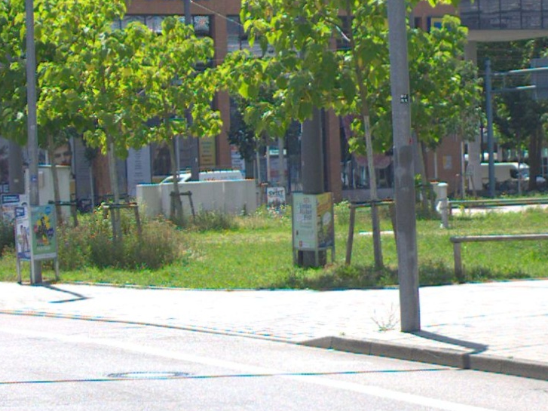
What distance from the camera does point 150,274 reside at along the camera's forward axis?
42.4 metres

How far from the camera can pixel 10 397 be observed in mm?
20544

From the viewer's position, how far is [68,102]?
154 ft

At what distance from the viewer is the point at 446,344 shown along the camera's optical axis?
970 inches

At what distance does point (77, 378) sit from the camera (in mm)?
22438

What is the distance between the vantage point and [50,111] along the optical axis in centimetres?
5152

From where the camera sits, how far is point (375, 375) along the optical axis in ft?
73.9

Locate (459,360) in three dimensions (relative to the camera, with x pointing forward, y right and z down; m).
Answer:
(23.23, 1.67, 1.38)

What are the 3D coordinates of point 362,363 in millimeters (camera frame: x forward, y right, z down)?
(24471, 836, 1481)

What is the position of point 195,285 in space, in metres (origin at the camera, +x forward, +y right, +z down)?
(38.78, -1.18, 1.19)

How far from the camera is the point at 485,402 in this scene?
64.0 feet

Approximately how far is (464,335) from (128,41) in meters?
27.6

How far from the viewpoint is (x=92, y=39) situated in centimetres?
4654
